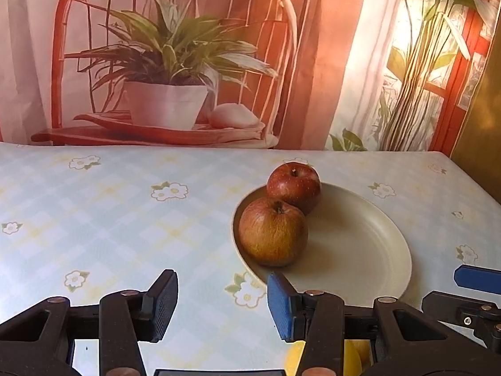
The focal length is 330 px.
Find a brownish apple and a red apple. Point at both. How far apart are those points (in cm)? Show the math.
Brownish apple: pixel (272, 228), depth ≈ 28.8 cm
Red apple: pixel (294, 184), depth ≈ 33.6 cm
Offset in the image plane ≈ 5.1 cm
Depth offset = 33.6 - 28.8 = 4.8 cm
Straight-line distance = √(offset in the image plane² + depth offset²) = √(5.1² + 4.8²) = 7.0 cm
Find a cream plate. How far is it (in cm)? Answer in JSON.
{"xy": [356, 254], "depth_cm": 33.4}
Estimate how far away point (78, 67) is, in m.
0.484
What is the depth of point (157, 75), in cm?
51.3
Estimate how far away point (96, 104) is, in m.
0.536
